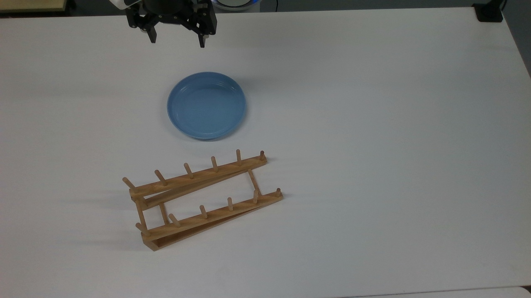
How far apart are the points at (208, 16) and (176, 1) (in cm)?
6.5
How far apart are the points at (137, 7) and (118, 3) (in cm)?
12.4
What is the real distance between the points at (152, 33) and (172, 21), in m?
0.07
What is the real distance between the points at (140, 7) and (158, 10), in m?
0.07
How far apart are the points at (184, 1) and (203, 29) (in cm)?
8.0
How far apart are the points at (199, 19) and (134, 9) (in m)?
0.11
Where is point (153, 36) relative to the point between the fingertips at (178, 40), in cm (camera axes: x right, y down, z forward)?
-4.3, -0.3, -1.8
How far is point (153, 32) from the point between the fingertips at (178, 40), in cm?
4.7
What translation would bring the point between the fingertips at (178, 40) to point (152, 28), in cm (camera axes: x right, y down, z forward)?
-4.2, -1.6, -2.2
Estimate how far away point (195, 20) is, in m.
0.65
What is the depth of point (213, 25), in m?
0.66
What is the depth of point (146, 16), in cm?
65.6
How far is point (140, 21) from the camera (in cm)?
65.4
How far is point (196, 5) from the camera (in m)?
0.61
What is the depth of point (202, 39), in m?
0.69
